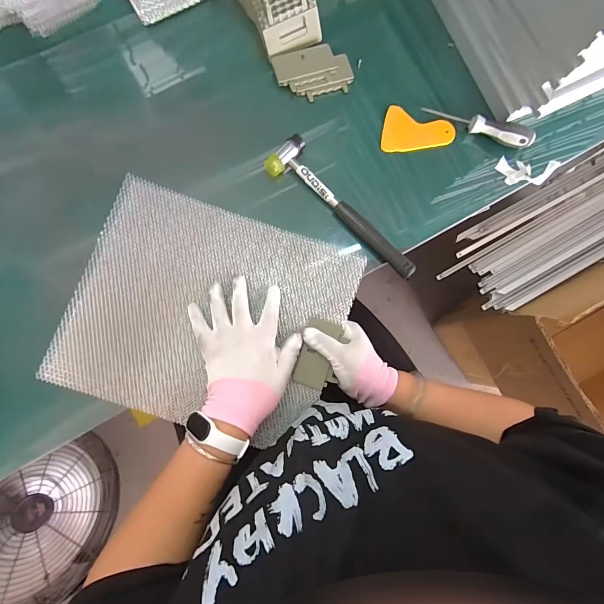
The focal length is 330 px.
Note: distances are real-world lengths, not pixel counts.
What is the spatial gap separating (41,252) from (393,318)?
3.376ft

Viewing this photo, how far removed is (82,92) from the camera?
0.559 meters

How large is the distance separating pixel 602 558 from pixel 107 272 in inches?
20.01

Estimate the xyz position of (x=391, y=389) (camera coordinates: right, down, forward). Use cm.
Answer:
(10.8, 10.5, 40.1)

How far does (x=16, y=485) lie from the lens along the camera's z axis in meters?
0.796

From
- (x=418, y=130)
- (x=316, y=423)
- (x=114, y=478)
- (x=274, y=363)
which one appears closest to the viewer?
(x=316, y=423)

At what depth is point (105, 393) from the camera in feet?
1.353

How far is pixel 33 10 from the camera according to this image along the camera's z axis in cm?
45.7

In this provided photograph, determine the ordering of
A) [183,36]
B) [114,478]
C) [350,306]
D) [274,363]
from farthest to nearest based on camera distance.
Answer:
[114,478] → [183,36] → [350,306] → [274,363]

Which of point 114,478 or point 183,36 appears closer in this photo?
point 183,36

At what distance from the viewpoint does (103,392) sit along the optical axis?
16.20 inches

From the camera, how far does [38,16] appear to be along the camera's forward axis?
463 millimetres

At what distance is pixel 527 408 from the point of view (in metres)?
0.400

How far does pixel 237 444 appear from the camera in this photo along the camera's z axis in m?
0.357

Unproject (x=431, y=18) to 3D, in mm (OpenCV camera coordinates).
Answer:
(203, -444, 523)

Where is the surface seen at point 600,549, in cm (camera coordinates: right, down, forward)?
(16.1, 13.3, 18.0)

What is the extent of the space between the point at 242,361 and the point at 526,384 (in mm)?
593

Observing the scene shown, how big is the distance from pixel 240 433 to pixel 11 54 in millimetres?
628

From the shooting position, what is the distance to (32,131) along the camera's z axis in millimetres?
556

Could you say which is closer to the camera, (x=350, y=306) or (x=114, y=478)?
(x=350, y=306)

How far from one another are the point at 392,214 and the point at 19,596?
123.4cm

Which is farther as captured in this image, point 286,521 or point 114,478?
point 114,478

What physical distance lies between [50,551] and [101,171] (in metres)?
0.898
